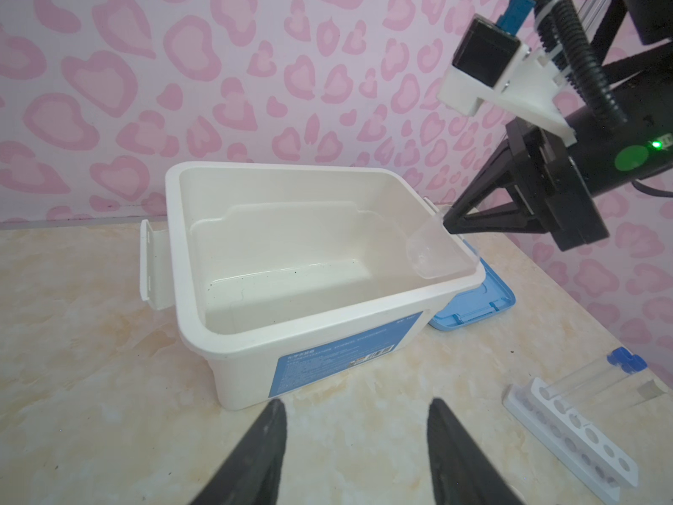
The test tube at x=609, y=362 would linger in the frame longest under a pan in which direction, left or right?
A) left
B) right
B
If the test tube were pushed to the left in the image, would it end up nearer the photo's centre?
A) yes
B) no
A
